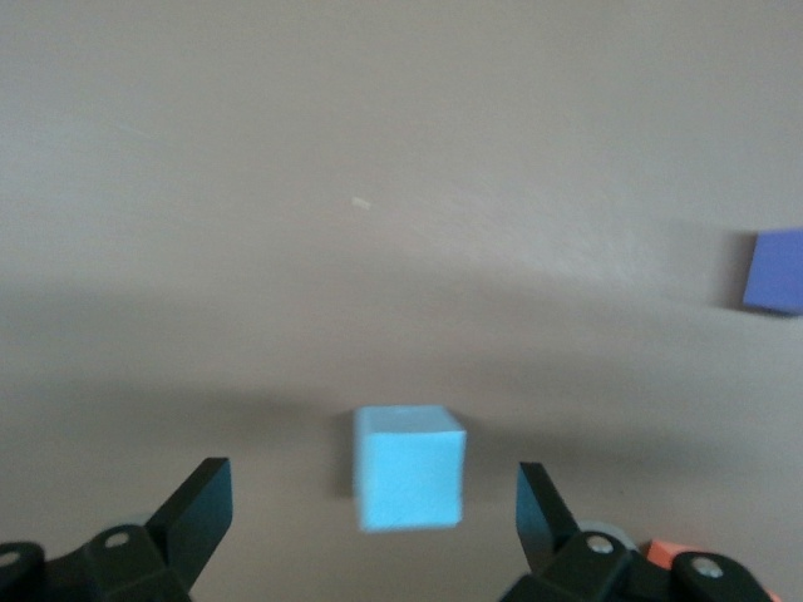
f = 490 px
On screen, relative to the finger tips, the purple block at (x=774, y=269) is higher.
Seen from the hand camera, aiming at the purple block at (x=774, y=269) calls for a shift up.
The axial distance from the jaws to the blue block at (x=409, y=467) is 115 millimetres.
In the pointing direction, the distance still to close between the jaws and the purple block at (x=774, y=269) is 208 millimetres.
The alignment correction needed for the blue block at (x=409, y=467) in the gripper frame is 13 millimetres to the right and 42 millimetres down.
